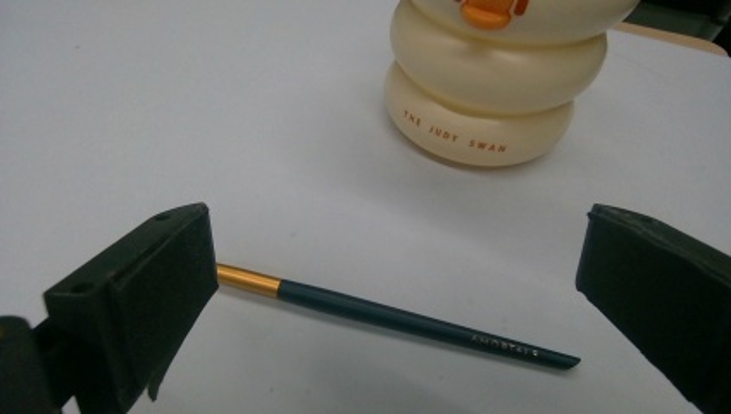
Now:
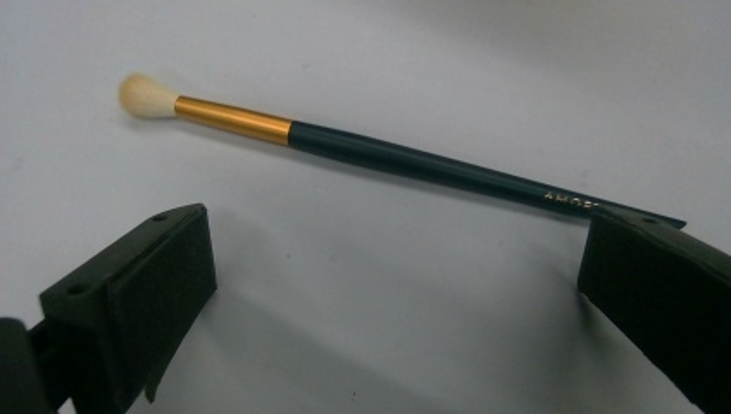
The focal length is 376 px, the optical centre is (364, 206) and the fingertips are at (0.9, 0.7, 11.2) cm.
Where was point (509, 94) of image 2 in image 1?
[444, 255]
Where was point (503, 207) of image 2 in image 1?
[442, 347]
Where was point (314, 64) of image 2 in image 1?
[300, 233]
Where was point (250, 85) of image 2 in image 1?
[250, 249]
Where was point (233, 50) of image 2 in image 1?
[239, 222]
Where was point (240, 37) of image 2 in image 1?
[245, 212]
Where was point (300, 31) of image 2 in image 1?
[291, 208]
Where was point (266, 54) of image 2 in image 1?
[264, 225]
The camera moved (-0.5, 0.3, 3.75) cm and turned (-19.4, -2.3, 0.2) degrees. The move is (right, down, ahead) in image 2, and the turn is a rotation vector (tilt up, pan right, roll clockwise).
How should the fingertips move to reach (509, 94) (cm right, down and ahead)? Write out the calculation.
Same point in image 1: (444, 255)
Lens distortion: small
With the camera's turn undone = (444, 255) rotated by (19.4, 2.3, -0.2) degrees = (461, 126)
Parallax in x = 461 - 509 = -48 px
Pixels from centre = 461 - 364 = 97 px
Depth = (focal length × move right - pixels from centre × move ahead) / parallax = (376 × (-0.5) - 97 × 3.75) / (-48) = (-188 - 363.75) / (-48) = -551.75 / (-48) = 11.5 cm
Right of the camera = (x - centre x) × depth / focal length = (509 - 364) × 11.5 / 376 = 4.4 cm
Down from the camera = (y - centre y) × depth / focal length = (94 - 206) × 11.5 / 376 = -3.4 cm
From the fingertips = (right, down, depth) - fingertips = (4.4, -3.4, 11.5) - (0.9, 0.7, 11.2) = (3.5, -4.1, 0.3) cm
If I closed now, would that point be between the fingertips? no
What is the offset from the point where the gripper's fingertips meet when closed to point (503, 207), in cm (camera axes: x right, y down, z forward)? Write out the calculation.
Same point in image 1: (442, 347)
Lens distortion: small
With the camera's turn undone = (442, 347) rotated by (19.4, 2.3, -0.2) degrees = (453, 214)
Parallax in x = 453 - 503 = -50 px
Pixels from centre = 453 - 364 = 89 px
Depth = (focal length × move right - pixels from centre × move ahead) / parallax = (376 × (-0.5) - 89 × 3.75) / (-50) = (-188 - 333.75) / (-50) = -521.75 / (-50) = 10.4 cm
Right of the camera = (x - centre x) × depth / focal length = (503 - 364) × 10.4 / 376 = 3.8 cm
Down from the camera = (y - centre y) × depth / focal length = (207 - 206) × 10.4 / 376 = 0.0 cm
From the fingertips = (right, down, depth) - fingertips = (3.8, 0.0, 10.4) - (0.9, 0.7, 11.2) = (2.9, -0.7, -0.8) cm
If I closed now, would that point be between the fingertips? maybe
